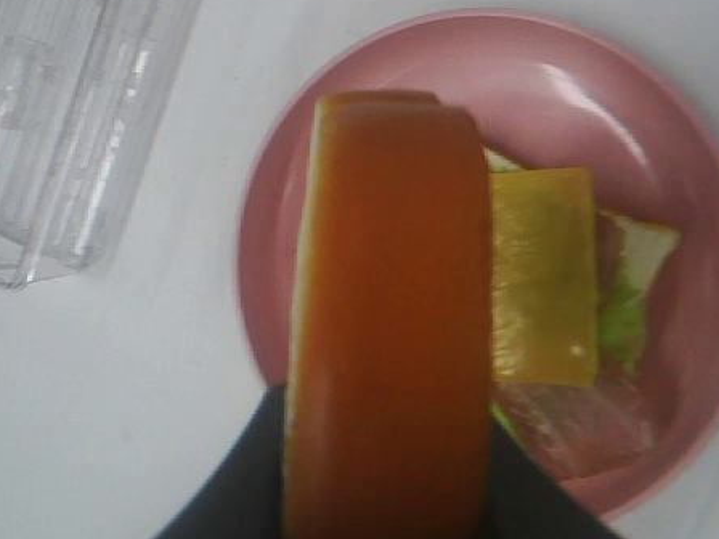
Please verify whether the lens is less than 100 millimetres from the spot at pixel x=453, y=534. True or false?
true
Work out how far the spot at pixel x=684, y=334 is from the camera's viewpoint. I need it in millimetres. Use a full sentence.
In camera coordinates, the spot at pixel x=684, y=334 has a depth of 311 millimetres.
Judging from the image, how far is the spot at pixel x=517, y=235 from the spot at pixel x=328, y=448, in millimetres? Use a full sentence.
The 3D distance between the spot at pixel x=517, y=235 and the spot at pixel x=328, y=448 comes to 230 millimetres.
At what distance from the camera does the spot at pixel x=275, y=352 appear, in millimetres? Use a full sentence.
From where the picture was taken, the spot at pixel x=275, y=352 is about 352 millimetres away.
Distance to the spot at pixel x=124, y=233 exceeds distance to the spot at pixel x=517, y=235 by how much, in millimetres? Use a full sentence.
The depth offset of the spot at pixel x=124, y=233 relative to the spot at pixel x=517, y=235 is 102 millimetres.
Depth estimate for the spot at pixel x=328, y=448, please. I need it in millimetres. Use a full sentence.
Relative to the camera, the spot at pixel x=328, y=448 sits at a depth of 79 millimetres.
